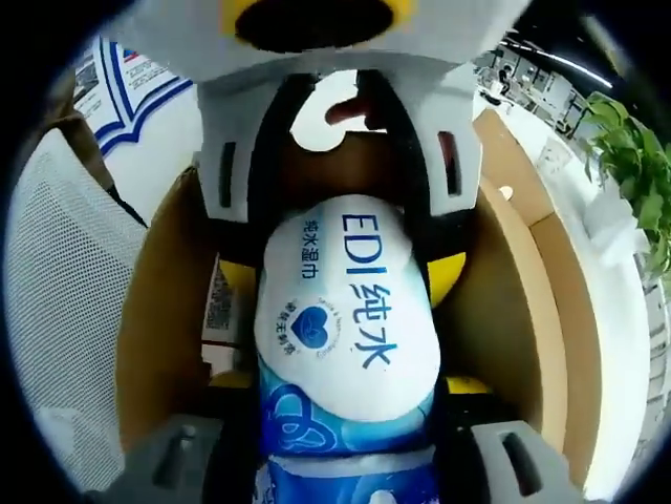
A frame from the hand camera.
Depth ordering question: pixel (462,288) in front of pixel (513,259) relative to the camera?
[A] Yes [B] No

[B]

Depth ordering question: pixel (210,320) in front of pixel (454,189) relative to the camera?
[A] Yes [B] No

[B]

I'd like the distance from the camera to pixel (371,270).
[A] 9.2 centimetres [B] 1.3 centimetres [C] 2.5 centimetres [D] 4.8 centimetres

[A]

